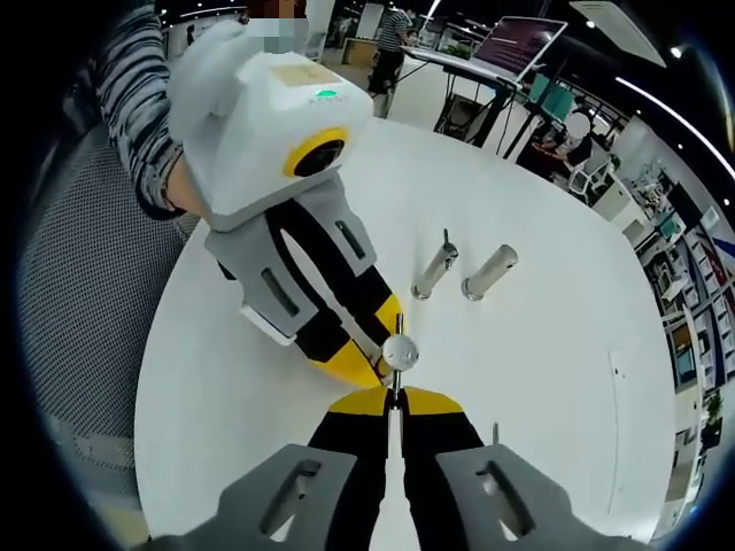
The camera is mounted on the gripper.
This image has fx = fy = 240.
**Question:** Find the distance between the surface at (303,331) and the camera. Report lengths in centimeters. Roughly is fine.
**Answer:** Somewhere near 11 cm.

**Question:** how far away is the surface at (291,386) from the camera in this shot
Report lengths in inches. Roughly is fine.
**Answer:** Roughly 6 in from the viewpoint.

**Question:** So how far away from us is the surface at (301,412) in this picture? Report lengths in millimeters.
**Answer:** The surface at (301,412) sits about 144 mm away.

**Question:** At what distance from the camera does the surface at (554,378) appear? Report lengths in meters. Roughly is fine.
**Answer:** About 0.20 m from the camera.

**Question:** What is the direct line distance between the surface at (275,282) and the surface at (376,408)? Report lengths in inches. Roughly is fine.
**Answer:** Roughly 3 in.

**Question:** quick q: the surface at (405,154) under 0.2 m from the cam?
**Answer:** nope

